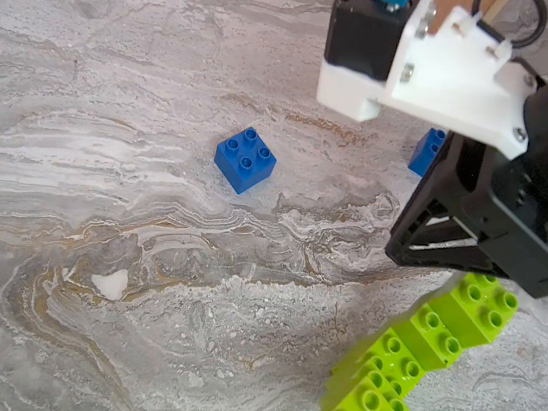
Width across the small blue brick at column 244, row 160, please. Around 35mm.
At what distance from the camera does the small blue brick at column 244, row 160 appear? Around 280mm.
